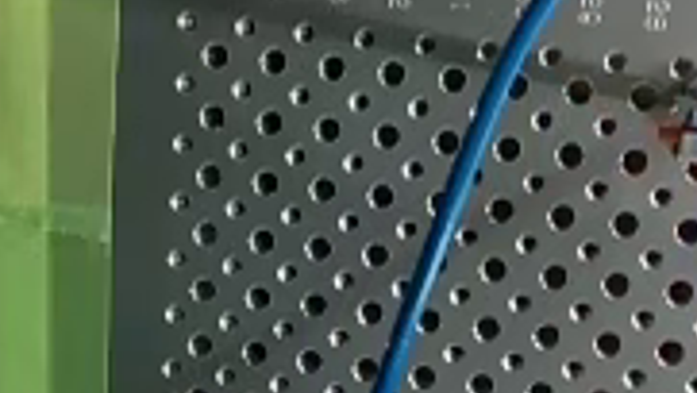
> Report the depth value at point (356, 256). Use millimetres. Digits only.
391
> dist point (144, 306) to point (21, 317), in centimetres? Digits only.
4.8
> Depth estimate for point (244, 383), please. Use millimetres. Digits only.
405
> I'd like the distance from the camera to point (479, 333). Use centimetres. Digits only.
38.8
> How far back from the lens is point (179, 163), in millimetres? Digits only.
401
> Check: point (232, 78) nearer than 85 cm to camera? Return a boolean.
true
